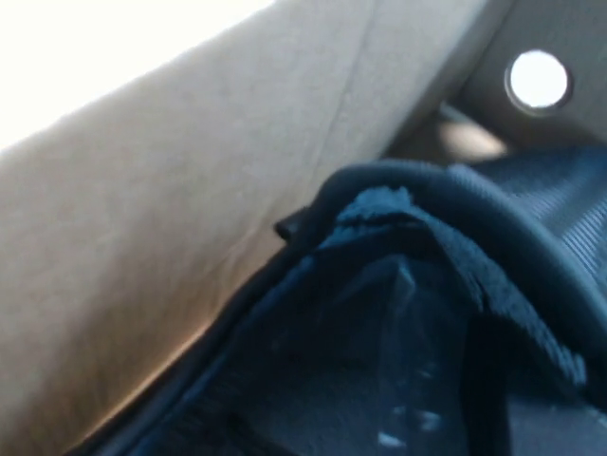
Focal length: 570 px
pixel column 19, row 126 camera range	8.6 centimeters
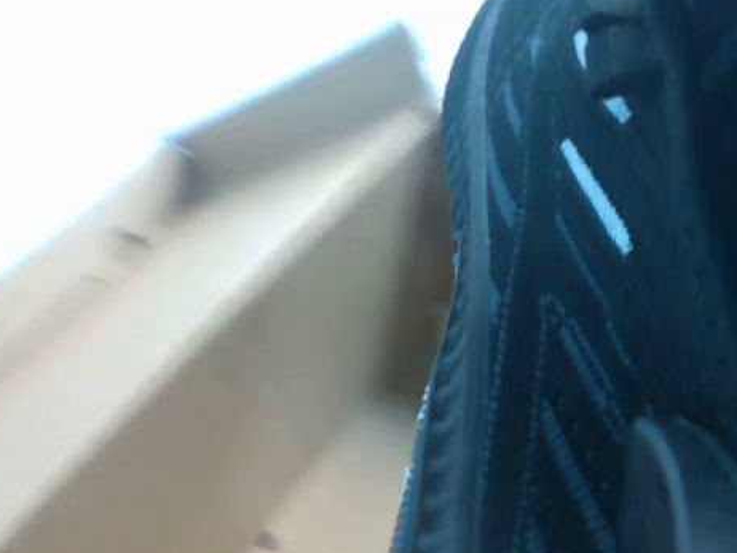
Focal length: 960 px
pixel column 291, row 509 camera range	43.2 centimeters
